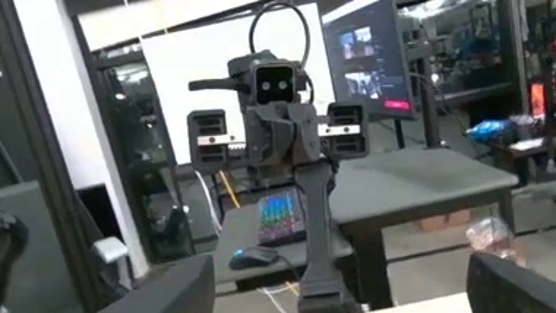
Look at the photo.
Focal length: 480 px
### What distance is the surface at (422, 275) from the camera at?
The surface at (422, 275) sits about 9.3 feet away.

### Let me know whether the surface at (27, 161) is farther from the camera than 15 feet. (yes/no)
no

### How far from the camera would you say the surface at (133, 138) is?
12.9 feet.

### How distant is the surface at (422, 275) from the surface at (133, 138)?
Somewhere around 8.2 feet.

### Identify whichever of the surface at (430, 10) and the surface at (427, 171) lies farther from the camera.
The surface at (430, 10) is further.

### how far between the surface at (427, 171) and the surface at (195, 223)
About 8.8 feet.

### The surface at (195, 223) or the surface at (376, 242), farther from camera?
I'd go with the surface at (195, 223).

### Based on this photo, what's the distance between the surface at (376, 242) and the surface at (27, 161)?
Close to 8.8 feet.

